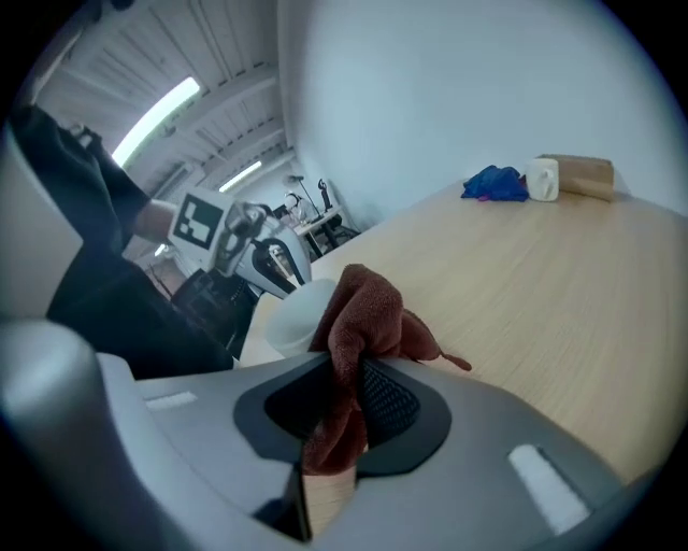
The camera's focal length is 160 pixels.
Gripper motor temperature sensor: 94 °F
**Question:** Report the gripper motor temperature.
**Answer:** The gripper motor temperature is 94 °F.

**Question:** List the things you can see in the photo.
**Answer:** A brown cloth, a white cup, a white mug, a blue crumpled item, a brown cardboard-like object, a wooden table, gripper devices, a person and ceiling lights.

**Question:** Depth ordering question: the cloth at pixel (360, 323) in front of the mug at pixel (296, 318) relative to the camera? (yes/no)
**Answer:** yes

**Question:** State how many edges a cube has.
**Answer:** A cube has 12 edges.

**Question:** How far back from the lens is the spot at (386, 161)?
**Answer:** 106.8 centimetres

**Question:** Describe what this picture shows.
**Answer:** A gripper holds a reddish-brown cloth over a light wooden table, with a white cup close by, a few items near the wall, and a person with another gripper device at the left.

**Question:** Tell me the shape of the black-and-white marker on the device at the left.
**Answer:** Roughly square

